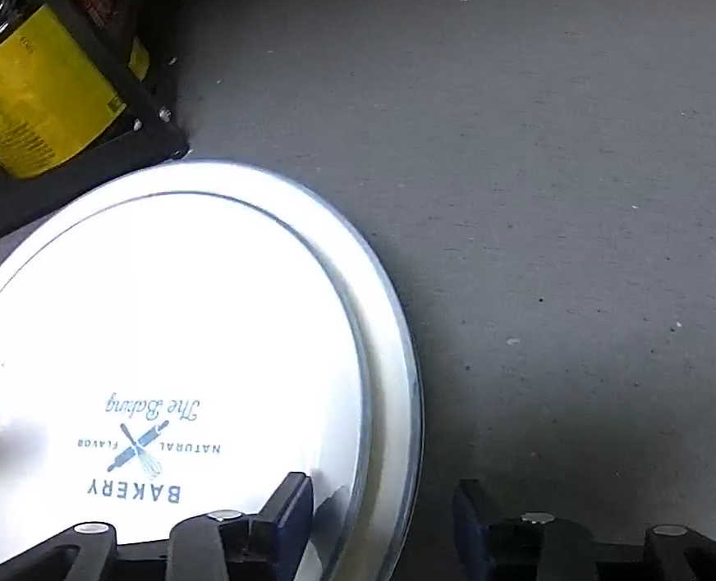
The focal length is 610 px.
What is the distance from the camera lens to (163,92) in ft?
0.926

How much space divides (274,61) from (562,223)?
0.167 meters

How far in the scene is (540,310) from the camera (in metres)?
0.187

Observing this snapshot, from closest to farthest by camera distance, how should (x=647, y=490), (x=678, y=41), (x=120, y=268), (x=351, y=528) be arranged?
(x=351, y=528), (x=647, y=490), (x=120, y=268), (x=678, y=41)

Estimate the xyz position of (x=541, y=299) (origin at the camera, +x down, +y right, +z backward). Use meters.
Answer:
(0.003, 0.059, -0.189)

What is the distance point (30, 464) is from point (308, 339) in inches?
3.86

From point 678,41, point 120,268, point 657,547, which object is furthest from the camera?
point 678,41

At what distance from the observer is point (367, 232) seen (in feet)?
0.720

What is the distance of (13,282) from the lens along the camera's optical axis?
18.4 centimetres

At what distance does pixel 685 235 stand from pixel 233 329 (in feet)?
0.489

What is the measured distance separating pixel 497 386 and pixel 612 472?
44 millimetres

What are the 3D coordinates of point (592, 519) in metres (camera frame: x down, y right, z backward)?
(0.064, 0.066, -0.154)

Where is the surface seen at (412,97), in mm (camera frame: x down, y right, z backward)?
(-82, 22, -248)

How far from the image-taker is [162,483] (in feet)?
0.513

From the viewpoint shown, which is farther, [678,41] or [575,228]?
[678,41]

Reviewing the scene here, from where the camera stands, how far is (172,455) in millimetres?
160

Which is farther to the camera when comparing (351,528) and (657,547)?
(351,528)

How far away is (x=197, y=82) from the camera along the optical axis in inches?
11.65

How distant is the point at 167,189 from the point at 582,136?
0.150 m

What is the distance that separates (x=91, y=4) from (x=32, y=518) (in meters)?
0.206

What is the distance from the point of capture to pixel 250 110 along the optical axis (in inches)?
10.69

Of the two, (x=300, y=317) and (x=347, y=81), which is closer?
(x=300, y=317)

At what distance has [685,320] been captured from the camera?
0.171m
